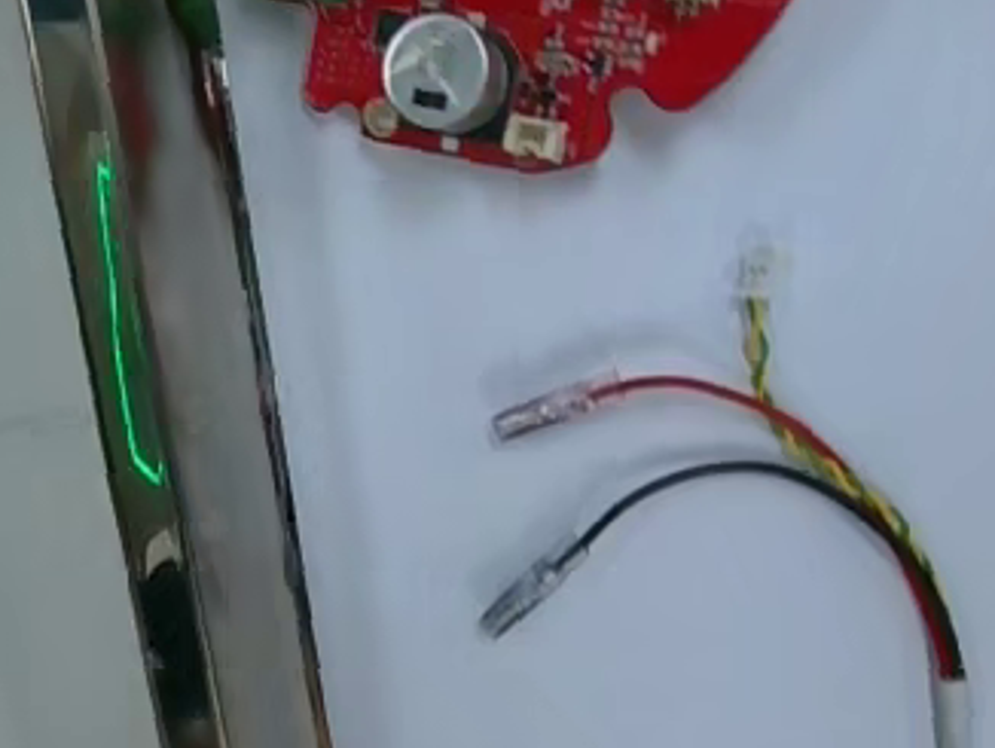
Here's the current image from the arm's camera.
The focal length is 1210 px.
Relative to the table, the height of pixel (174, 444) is 31 millimetres.
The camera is 206 millimetres above the table.
